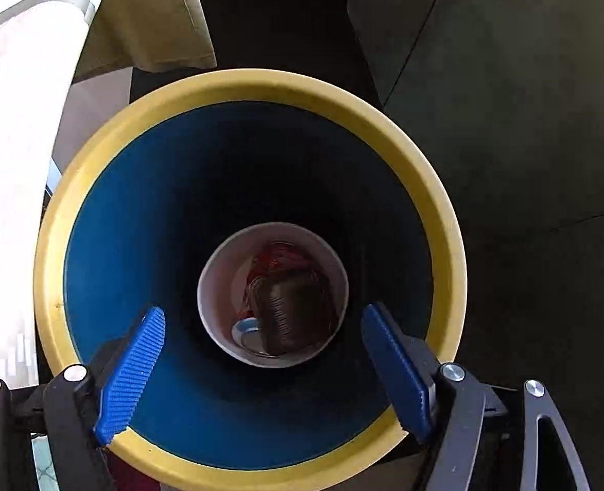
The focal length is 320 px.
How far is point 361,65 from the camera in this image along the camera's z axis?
32.49 inches

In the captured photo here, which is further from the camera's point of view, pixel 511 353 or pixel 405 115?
pixel 405 115

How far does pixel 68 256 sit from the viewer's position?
0.497 feet

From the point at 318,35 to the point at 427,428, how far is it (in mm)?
1048

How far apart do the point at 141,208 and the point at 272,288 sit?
0.129m

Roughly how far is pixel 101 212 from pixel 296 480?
7.64 inches

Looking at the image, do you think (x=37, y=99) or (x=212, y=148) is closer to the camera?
(x=37, y=99)

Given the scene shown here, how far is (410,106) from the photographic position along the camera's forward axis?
609mm

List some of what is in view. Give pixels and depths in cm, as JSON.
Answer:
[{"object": "blue bin", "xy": [139, 250], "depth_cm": 21.5}, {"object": "white tub", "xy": [211, 297], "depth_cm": 27.4}, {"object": "brown ribbed tray", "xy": [288, 307], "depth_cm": 27.3}]

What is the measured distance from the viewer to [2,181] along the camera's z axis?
0.109 metres

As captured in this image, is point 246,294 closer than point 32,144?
No

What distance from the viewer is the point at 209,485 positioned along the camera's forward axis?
5.11 inches

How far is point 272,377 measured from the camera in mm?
254

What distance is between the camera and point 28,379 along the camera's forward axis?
0.385 ft

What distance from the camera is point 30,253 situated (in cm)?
13.0

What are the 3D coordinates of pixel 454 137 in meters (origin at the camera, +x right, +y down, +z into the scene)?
(0.264, -0.177, 0.473)

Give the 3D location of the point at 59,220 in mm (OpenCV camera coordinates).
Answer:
(-137, -13, 142)

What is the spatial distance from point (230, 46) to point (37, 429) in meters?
1.051
